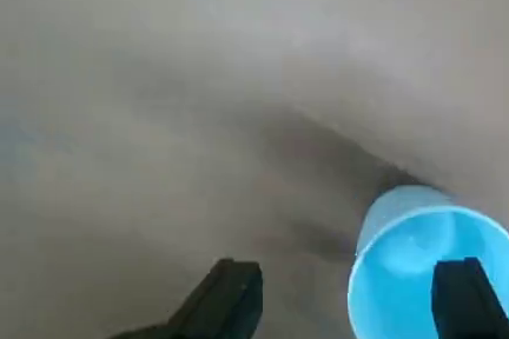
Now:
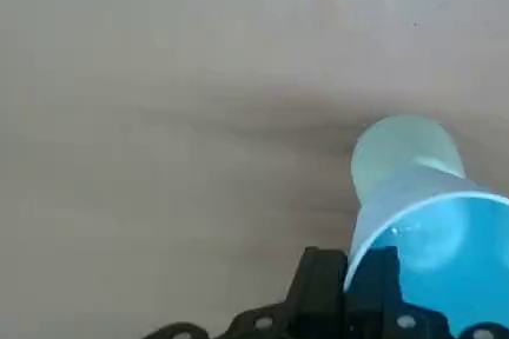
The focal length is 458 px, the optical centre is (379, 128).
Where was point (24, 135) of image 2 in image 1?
out of view
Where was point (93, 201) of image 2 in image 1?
out of view
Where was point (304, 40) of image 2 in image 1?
out of view
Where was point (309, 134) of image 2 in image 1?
out of view
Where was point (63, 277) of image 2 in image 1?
out of view
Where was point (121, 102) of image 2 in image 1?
out of view
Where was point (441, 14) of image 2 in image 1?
out of view
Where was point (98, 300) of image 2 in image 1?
out of view
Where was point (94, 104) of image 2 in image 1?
out of view
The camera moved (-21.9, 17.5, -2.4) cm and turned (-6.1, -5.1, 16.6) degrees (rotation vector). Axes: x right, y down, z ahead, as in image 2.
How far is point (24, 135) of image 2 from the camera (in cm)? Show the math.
Match in image 1: out of view, so can't triangulate
Estimated depth ≈ 30.0 cm
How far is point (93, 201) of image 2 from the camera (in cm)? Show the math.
Match in image 1: out of view, so can't triangulate
Estimated depth ≈ 31.1 cm
